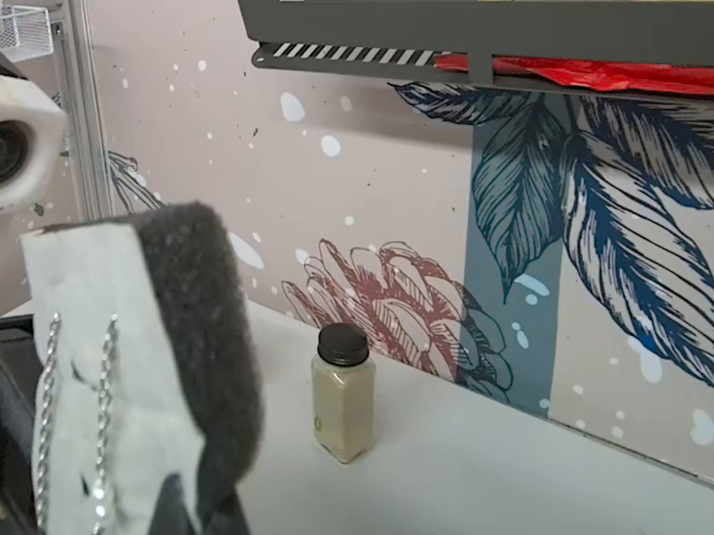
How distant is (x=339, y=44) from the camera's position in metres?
0.471

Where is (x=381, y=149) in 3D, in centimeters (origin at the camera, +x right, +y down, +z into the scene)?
(2.2, -11.9, 67.9)

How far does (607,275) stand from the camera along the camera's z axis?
24.89 inches

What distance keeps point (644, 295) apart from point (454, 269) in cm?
15.9

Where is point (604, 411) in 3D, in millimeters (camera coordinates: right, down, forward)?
(213, 115, 679)

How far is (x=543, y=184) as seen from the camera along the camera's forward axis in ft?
2.043

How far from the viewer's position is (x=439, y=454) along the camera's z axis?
2.045 ft

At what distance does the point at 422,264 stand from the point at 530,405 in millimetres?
159

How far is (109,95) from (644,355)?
2.231 feet

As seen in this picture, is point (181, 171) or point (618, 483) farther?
point (181, 171)

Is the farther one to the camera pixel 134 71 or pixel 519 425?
pixel 134 71

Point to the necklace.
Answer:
(45, 410)

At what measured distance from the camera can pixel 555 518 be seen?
0.578 m

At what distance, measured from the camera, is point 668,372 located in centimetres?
64.2

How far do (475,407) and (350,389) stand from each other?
0.163 meters

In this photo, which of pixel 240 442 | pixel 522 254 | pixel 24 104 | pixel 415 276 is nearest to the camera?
pixel 240 442

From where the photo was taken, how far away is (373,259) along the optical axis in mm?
735

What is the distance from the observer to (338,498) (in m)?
0.570
